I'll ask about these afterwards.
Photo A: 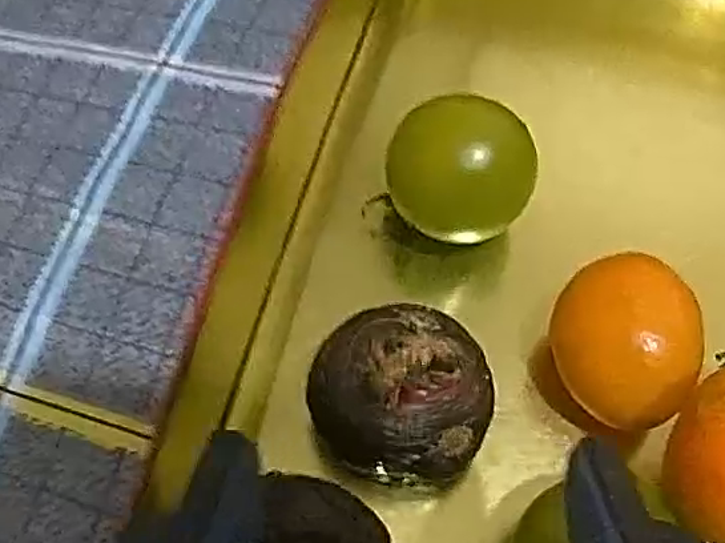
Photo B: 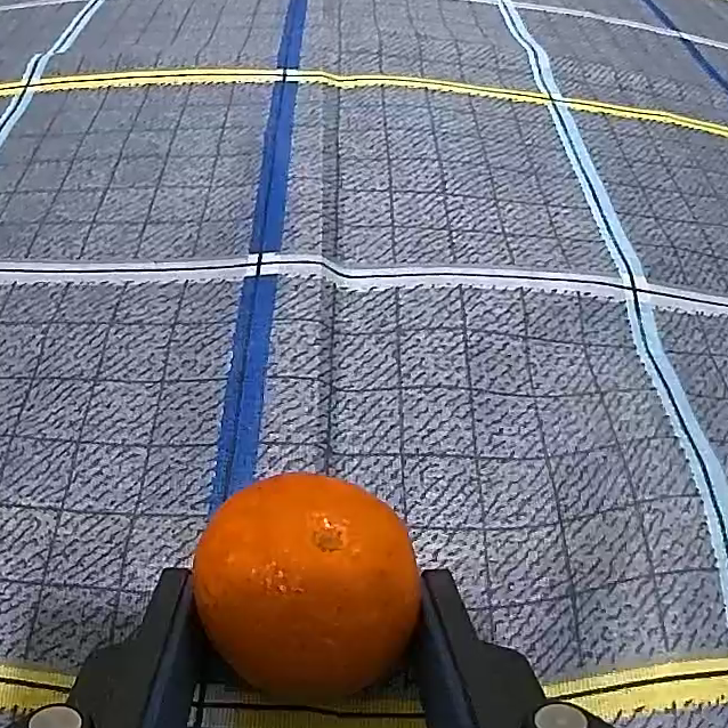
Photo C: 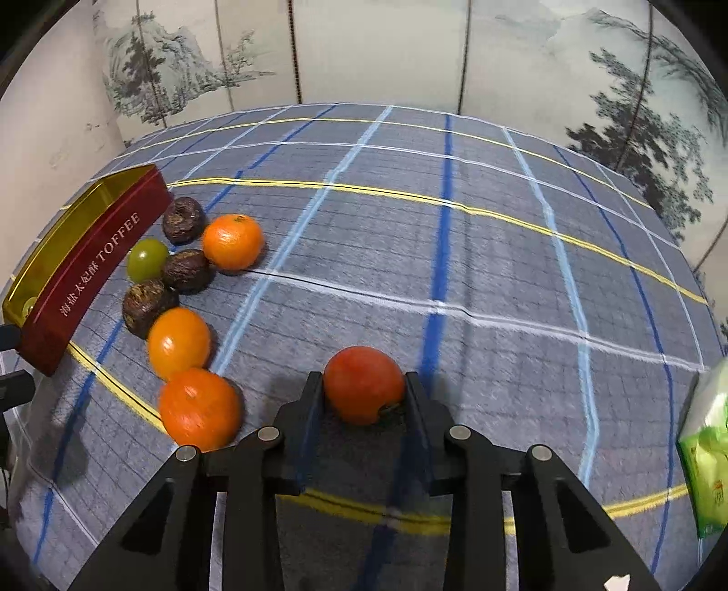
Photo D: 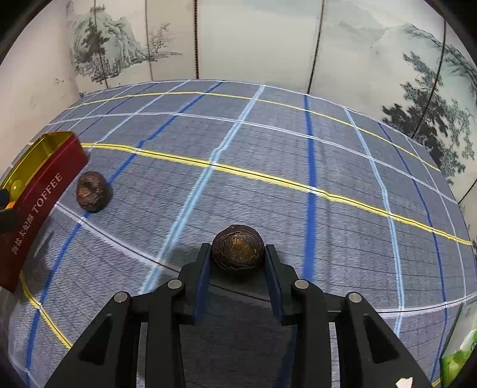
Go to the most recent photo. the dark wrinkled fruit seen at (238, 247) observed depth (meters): 0.108
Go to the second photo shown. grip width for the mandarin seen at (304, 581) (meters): 0.036
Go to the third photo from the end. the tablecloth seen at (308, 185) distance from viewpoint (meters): 0.202
